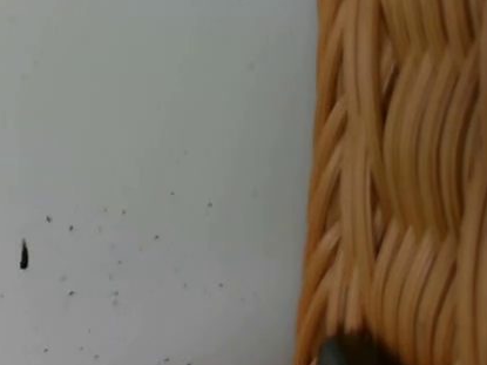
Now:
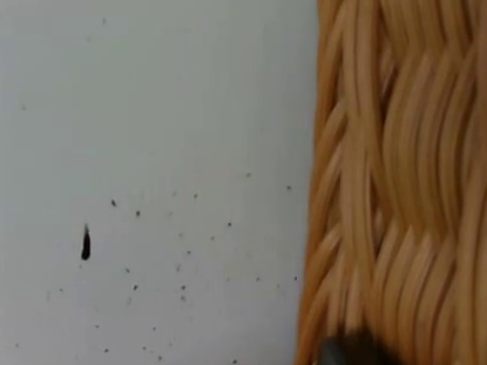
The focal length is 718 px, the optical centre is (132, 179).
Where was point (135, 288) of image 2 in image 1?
[71, 293]
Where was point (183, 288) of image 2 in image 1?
[116, 293]
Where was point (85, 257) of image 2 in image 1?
[23, 267]
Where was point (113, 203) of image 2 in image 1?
[48, 219]
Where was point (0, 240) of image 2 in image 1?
out of view
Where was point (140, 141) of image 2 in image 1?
[72, 163]
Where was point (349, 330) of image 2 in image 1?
on the gripper
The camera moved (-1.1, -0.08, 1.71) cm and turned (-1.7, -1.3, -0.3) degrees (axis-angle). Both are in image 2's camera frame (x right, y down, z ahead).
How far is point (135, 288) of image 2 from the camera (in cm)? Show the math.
Match in image 1: (71, 293)
Lens distortion: small
Corrected for the turn = (71, 293) rotated by (1.7, 1.3, 0.3) degrees = (87, 271)
Disparity in x = 87 - 135 = -48 px
Pixels from centre = 87 - 132 = -45 px
Depth = (focal length * move right - pixels from centre * move ahead) / disparity = (718 * (-1.1) - (-45) * 1.71) / (-48) = (-789.8 - (-76.95)) / (-48) = -712.85 / (-48) = 14.9 cm
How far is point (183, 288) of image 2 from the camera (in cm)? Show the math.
Match in image 1: (116, 293)
Lens distortion: small
Corrected for the turn = (116, 293) rotated by (1.7, 1.3, 0.3) degrees = (132, 271)
Disparity in x = 132 - 183 = -51 px
Pixels from centre = 132 - 132 = 0 px
Depth = (focal length * move right - pixels from centre * move ahead) / disparity = (718 * (-1.1) - 0 * 1.71) / (-51) = (-789.8 - 0) / (-51) = -789.8 / (-51) = 15.5 cm
